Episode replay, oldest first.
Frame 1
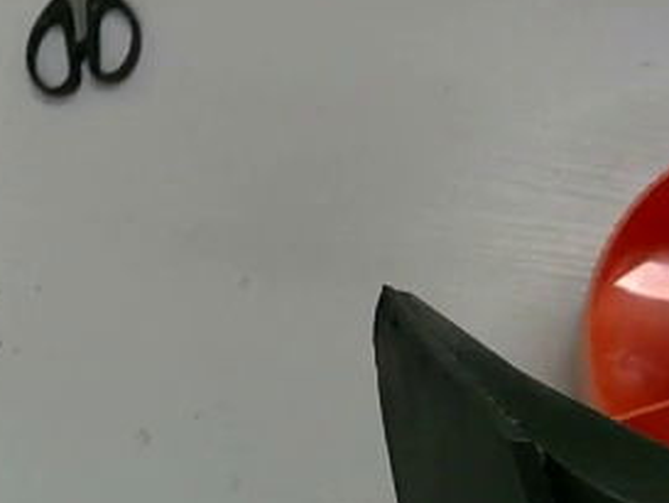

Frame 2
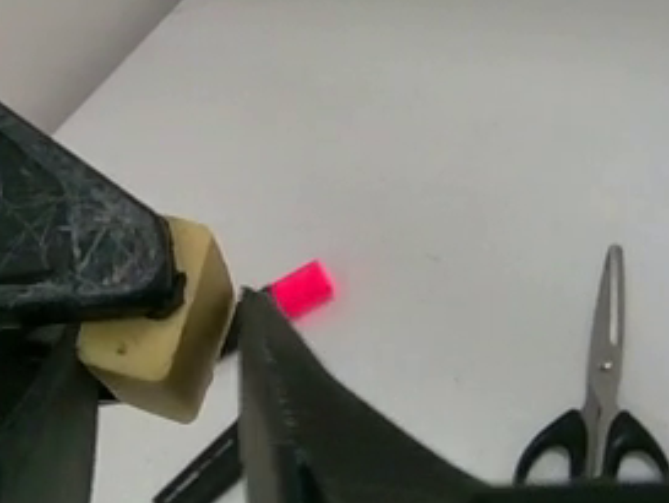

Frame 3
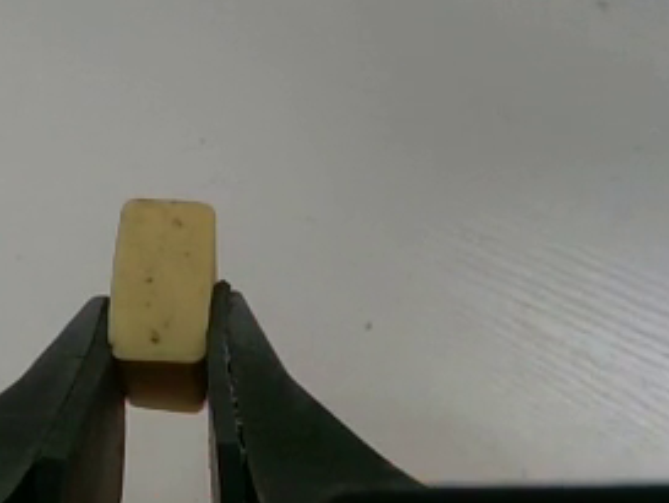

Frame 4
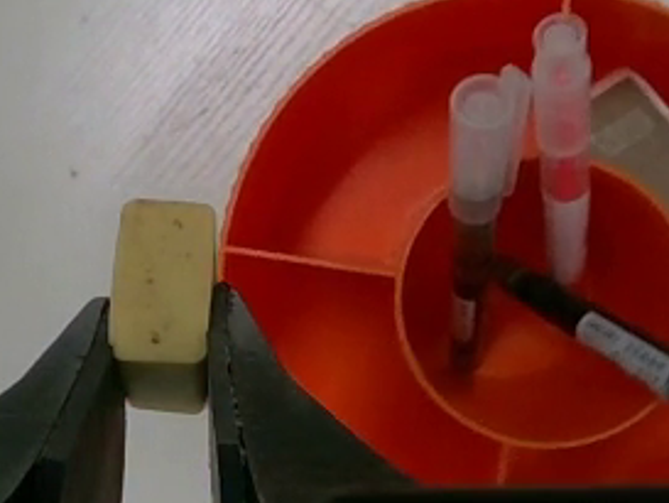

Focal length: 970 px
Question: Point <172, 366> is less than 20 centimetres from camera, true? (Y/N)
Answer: Y

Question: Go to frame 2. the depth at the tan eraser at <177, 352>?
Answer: roughly 12.2 centimetres

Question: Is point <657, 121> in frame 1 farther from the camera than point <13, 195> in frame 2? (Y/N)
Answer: Y

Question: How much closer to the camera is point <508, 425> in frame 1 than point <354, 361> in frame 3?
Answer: 26.4 centimetres

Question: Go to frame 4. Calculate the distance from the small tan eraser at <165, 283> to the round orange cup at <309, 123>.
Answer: roughly 13.4 centimetres

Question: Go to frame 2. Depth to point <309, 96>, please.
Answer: roughly 68.4 centimetres

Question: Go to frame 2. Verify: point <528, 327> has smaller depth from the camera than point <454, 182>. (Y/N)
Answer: Y

